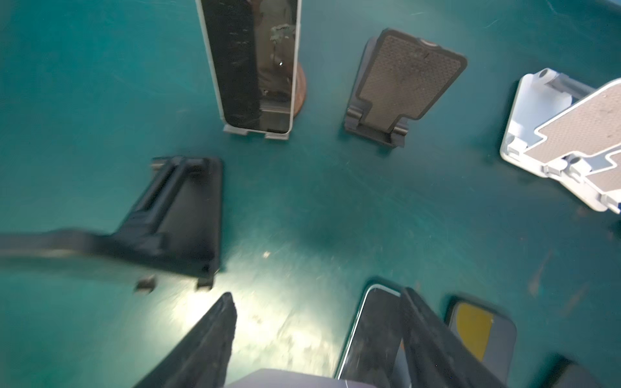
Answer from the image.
Of the pair point 61,260 and point 238,115, the one farther out is point 238,115.
The actual distance between point 482,259 and point 218,27 is close to 0.34 m.
The distance from the camera to point 218,27 comes out to 0.16 m.
The depth at point 482,259 is 0.25 m.
The camera is separated from point 359,47 by 0.27 m.
Point 61,260 and point 359,47 are 0.31 m apart.
